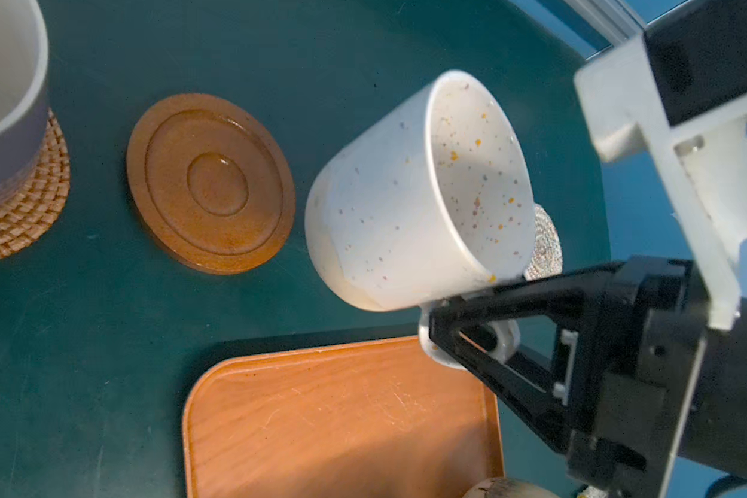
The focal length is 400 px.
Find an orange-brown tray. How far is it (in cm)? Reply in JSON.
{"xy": [340, 444], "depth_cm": 30.3}
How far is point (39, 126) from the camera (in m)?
0.157
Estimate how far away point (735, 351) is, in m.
0.119
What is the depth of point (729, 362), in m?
0.119
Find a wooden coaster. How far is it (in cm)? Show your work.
Pixel: (209, 172)
Opposite edges: (139, 212), (281, 153)
Size in pixels = sqrt((281 - 139)**2 + (212 - 153)**2) = 154 px
True size ~ 10.3 cm
Depth = focal length * true size / size in pixels = 400 * 10.3 / 154 = 26.8 cm
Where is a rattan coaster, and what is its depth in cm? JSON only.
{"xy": [2, 230], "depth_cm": 19.4}
